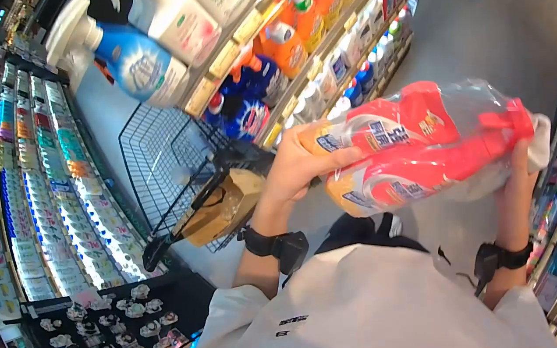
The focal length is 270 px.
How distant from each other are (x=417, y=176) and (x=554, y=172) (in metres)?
1.428

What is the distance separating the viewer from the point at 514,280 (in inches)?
10.55

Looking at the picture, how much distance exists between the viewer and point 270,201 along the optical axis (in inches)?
13.81

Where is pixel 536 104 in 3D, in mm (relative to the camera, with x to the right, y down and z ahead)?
(1996, -517, 1338)

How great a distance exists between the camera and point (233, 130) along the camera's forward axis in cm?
69.8

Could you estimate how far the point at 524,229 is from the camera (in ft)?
0.799

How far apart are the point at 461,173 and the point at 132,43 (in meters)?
0.477

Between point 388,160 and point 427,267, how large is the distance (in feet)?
0.752

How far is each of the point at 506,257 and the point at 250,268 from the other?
0.379m

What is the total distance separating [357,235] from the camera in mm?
682

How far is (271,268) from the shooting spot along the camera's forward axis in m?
0.395

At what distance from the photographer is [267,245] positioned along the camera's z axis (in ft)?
1.246

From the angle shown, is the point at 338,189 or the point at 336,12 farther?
the point at 336,12

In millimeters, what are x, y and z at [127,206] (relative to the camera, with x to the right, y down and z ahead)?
(-1304, 299, 2027)

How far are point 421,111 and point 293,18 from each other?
0.531 metres

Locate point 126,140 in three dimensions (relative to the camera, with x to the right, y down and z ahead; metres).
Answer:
(-0.721, -0.128, 1.110)

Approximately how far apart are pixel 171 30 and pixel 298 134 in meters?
0.259

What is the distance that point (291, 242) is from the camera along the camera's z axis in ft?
1.175

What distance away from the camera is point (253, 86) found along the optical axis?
655mm
